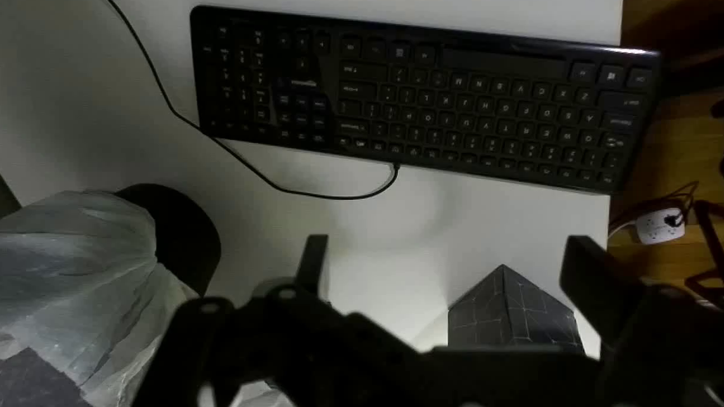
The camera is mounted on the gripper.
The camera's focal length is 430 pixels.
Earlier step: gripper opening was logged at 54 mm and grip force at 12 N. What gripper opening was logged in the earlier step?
The gripper opening was logged at 54 mm.
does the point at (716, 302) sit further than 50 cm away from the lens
yes
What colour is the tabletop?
White
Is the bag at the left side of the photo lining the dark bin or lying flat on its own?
The bag is draped over the dark bin as a liner.
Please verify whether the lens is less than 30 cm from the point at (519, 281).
no
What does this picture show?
A white table seen from a gripper's camera, with a black keyboard and its cable, a dark block marked with a grid of lines, and a bin lined with a plastic bag.
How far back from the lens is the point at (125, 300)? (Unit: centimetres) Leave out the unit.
38.1
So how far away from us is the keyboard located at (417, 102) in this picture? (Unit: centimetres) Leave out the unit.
43.3
